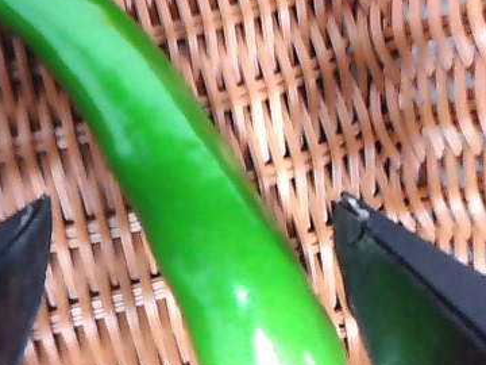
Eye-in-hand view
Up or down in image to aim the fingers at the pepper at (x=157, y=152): up
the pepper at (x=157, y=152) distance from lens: 13.0 centimetres
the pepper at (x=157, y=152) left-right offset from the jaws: 0.8 centimetres to the left
